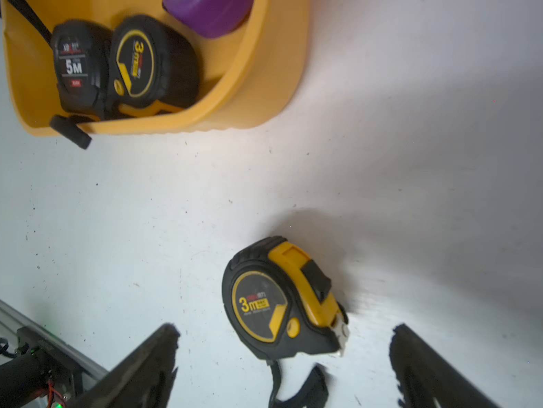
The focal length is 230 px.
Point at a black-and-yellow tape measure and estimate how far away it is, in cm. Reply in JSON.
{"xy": [287, 316], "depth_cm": 12.0}
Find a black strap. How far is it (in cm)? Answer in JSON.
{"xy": [310, 398], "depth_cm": 15.3}
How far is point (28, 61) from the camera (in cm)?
19.1
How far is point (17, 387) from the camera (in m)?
0.311
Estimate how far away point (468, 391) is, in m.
0.061
